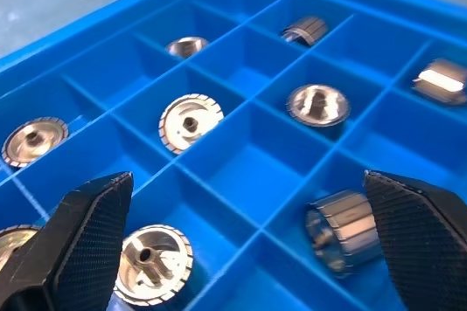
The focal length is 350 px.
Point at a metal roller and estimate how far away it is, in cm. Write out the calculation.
Location: (340, 221)
Opposite edges: (331, 194), (355, 267)
Apparent size = √((355 − 331)² + (267 − 194)²) = 77 px
Physical size ≈ 3.1 cm
Distance = focal length × physical size ÷ apparent size = 350 × 3.1 ÷ 77 = 14.1 cm
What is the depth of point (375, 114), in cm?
18.5
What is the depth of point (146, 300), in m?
0.138
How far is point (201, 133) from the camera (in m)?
0.187
